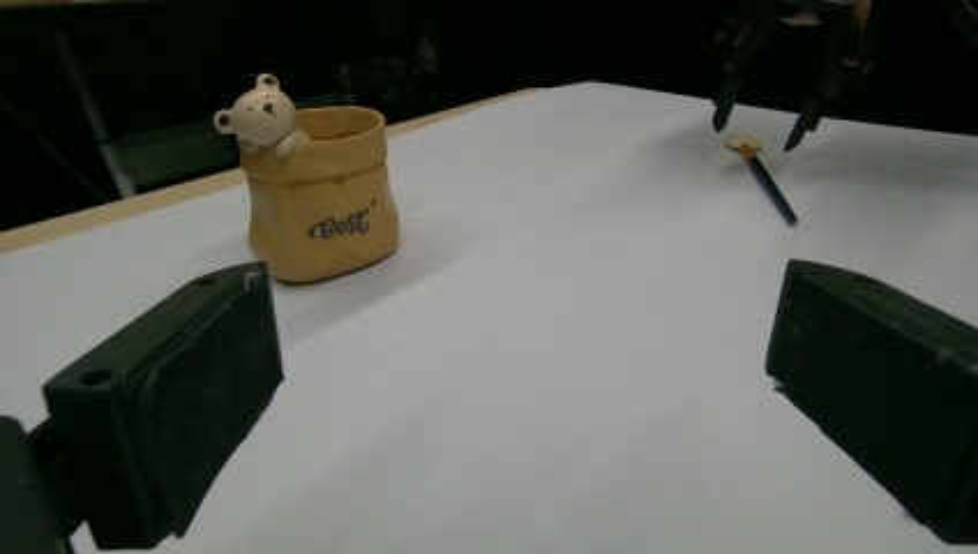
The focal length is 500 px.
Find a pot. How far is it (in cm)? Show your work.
Location: (321, 197)
Opposite edges: (253, 203), (388, 184)
Size in pixels = √((388 − 253)² + (203 − 184)²) = 136 px
True size ≈ 6.9 cm
Distance = focal length × true size / size in pixels = 500 × 6.9 / 136 = 25.4 cm
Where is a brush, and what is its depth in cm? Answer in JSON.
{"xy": [766, 183], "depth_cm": 36.9}
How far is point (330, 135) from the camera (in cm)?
29.9
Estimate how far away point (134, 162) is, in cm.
140.3
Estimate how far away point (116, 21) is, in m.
0.847
